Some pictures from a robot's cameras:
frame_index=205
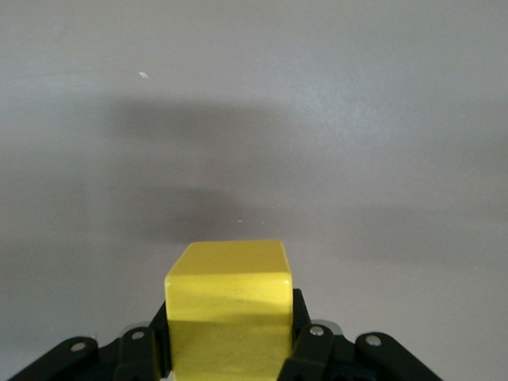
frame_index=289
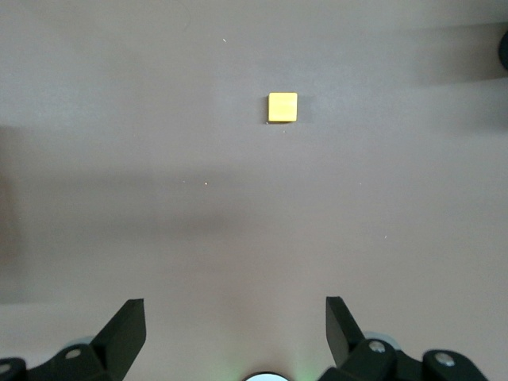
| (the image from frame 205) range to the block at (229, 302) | 4.7in |
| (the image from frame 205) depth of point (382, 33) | 10.0in |
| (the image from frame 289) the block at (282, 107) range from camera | 21.9in |
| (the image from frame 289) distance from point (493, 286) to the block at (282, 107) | 23.6in |
